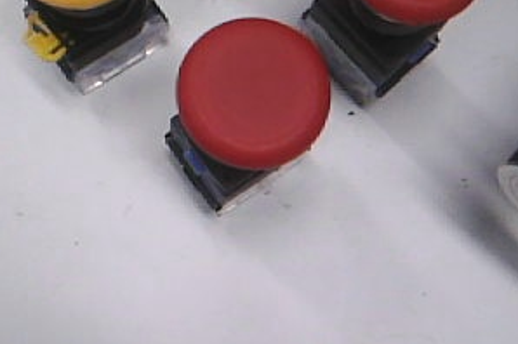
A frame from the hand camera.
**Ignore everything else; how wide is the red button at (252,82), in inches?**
1.5 inches

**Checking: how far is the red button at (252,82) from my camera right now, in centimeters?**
Approximately 20.8 centimeters.

